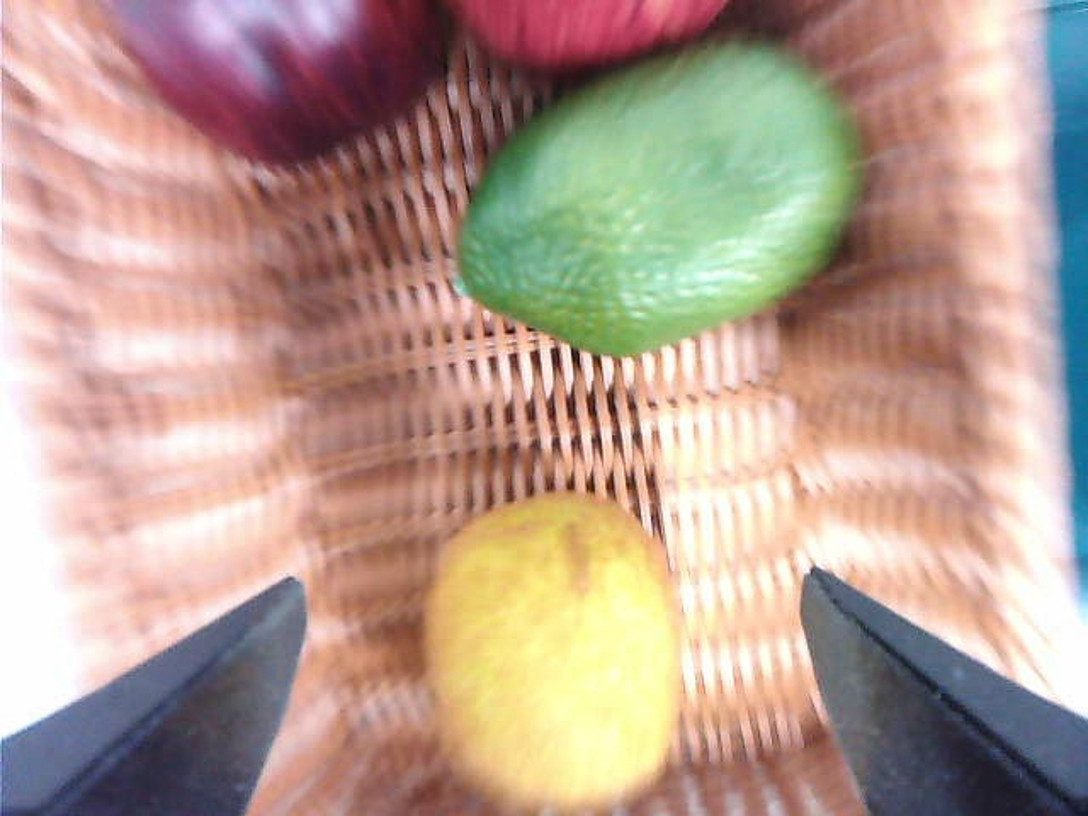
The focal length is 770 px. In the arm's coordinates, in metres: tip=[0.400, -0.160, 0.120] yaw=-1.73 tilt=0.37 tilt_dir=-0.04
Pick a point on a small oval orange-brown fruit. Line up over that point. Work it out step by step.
Small oval orange-brown fruit: pixel (553, 646)
Where the gripper would land: (570, 557)
Offset right in the picture: about -0.003 m
Offset up in the picture: about -0.018 m
Picture right, in the arm's axes = (cos(yaw), sin(yaw)) = (cos(-1.73), sin(-1.73)) = (-0.159, -0.987)
Picture up, in the arm's axes = (-sin(yaw), cos(yaw)) = (0.987, -0.159)
Move = offset right * picture right + offset up * picture up = -0.003 * (-0.159, -0.987) + (-0.018) * (0.987, -0.159) = (-0.017, 0.006) m
Target = tip + move = (0.400, -0.160) + (-0.017, 0.006) = (0.383, -0.154) m
Distance to move = sqrt((-0.017)^2 + 0.006^2) = 0.018 m
Lined up already (within 0.02 m)? 0.018 < 0.02, so yes
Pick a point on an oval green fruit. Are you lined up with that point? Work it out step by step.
Oval green fruit: pixel (662, 199)
Where the gripper would land: (570, 557)
Offset right in the picture: about 0.019 m
Offset up in the picture: about 0.069 m
Picture right, in the arm's axes = (cos(yaw), sin(yaw)) = (cos(-1.73), sin(-1.73)) = (-0.159, -0.987)
Picture up, in the arm's axes = (-sin(yaw), cos(yaw)) = (0.987, -0.159)
Move = offset right * picture right + offset up * picture up = 0.019 * (-0.159, -0.987) + 0.069 * (0.987, -0.159) = (0.065, -0.030) m
Target = tip + move = (0.400, -0.160) + (0.065, -0.030) = (0.465, -0.190) m
Distance to move = sqrt(0.065^2 + (-0.030)^2) = 0.072 m
Lined up (within 0.02 m)? 0.072 >= 0.02, so no
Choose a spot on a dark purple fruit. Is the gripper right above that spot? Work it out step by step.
Dark purple fruit: pixel (274, 70)
Where the gripper would land: (570, 557)
Offset right in the picture: about -0.055 m
Offset up in the picture: about 0.096 m
Picture right, in the arm's axes = (cos(yaw), sin(yaw)) = (cos(-1.73), sin(-1.73)) = (-0.159, -0.987)
Picture up, in the arm's axes = (-sin(yaw), cos(yaw)) = (0.987, -0.159)
Move = offset right * picture right + offset up * picture up = -0.055 * (-0.159, -0.987) + 0.096 * (0.987, -0.159) = (0.103, 0.039) m
Target = tip + move = (0.400, -0.160) + (0.103, 0.039) = (0.503, -0.121) m
Distance to move = sqrt(0.103^2 + 0.039^2) = 0.110 m
Lined up (within 0.02 m)? 0.110 >= 0.02, so no
